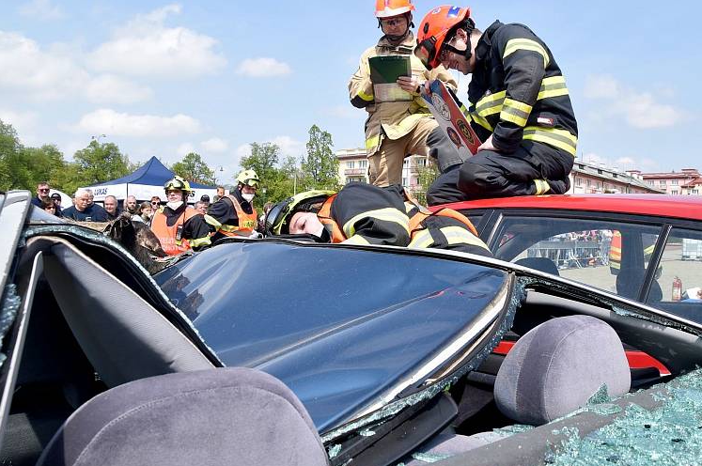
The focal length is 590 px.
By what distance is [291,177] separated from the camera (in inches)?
2643

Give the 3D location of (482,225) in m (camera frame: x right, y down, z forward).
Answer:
(0.70, -0.04, 3.09)

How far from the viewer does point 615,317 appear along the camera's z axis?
1638 mm

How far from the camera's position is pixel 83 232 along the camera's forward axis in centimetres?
91

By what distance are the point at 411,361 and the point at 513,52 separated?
289 cm

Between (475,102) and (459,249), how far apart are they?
228 centimetres

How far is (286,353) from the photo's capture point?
4.61ft

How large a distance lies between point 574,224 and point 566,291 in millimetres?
1278

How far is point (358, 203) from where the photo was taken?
2791mm

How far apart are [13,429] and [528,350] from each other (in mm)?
1251

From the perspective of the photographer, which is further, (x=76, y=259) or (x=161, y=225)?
(x=161, y=225)

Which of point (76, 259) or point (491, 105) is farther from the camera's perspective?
point (491, 105)

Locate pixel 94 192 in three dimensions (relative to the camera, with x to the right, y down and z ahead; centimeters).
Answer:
(-917, -146, 2108)

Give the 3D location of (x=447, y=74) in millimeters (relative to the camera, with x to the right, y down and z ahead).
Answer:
(900, -1471, 5434)

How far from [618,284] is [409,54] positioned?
3.23 m

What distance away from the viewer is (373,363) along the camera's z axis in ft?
4.12

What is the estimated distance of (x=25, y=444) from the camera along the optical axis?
4.34 feet

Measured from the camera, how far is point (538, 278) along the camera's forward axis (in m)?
1.52

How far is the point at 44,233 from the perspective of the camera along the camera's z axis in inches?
34.3

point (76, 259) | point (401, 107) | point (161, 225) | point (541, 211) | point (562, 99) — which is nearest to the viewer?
point (76, 259)

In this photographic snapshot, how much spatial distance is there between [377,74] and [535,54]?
179 centimetres

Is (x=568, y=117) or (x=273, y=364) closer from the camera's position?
(x=273, y=364)

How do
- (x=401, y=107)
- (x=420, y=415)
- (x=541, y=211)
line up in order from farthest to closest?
(x=401, y=107) > (x=541, y=211) > (x=420, y=415)
